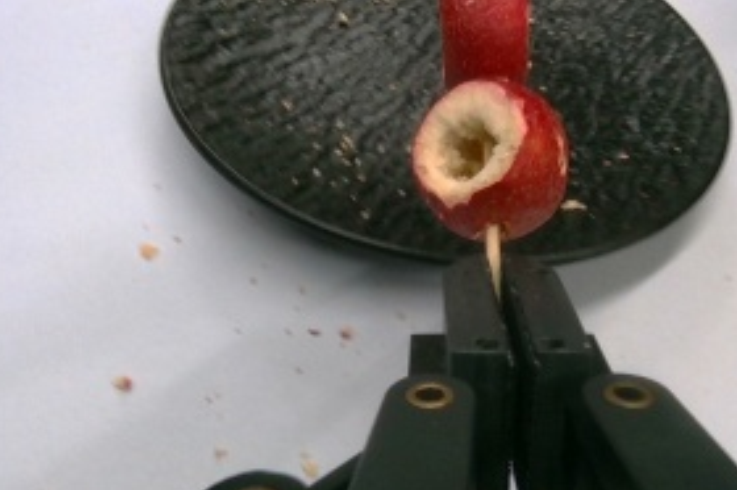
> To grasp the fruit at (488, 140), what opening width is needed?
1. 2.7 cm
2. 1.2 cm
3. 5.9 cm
1
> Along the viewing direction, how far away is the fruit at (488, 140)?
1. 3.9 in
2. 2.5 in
1
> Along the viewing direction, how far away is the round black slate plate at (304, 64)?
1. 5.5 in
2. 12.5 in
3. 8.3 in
3
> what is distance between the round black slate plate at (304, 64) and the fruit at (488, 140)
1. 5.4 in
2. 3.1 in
1
